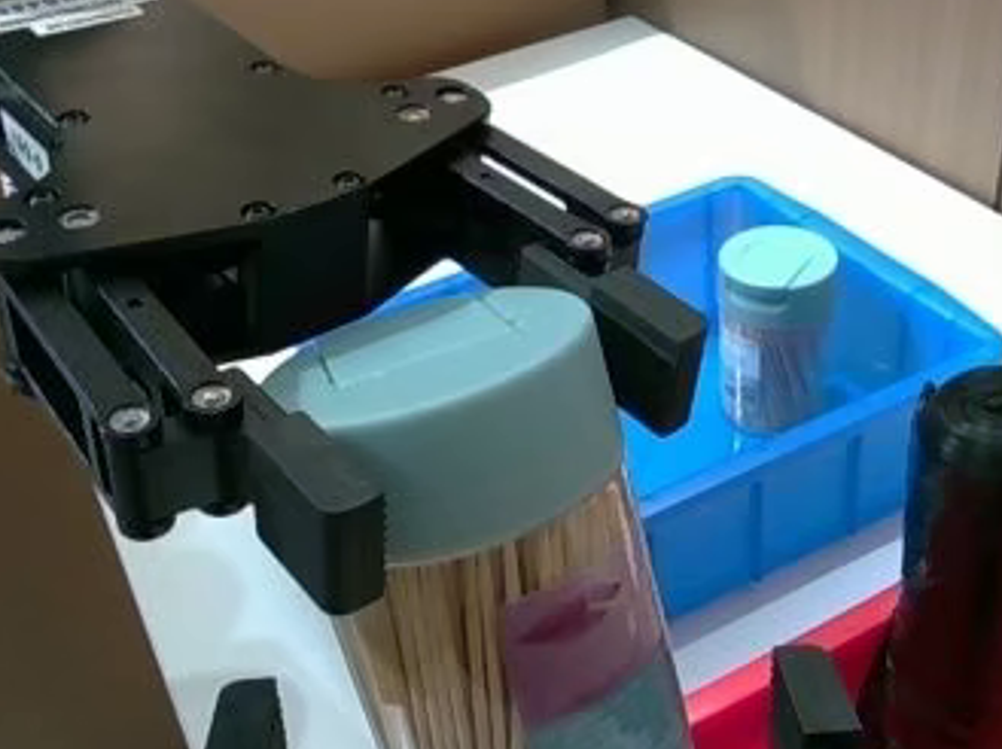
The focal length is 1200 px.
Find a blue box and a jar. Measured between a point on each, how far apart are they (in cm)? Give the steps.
Blue box: at (738, 503), depth ≈ 43.5 cm
Jar: at (510, 659), depth ≈ 15.8 cm
Offset across the image ≈ 8.8 cm
Depth offset = 43.5 - 15.8 = 27.7 cm
Total distance = √(offset across the image² + depth offset²) = √(8.8² + 27.7²) = 29.1 cm
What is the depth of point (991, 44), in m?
0.631
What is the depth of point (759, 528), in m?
0.447
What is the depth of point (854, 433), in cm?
43.9
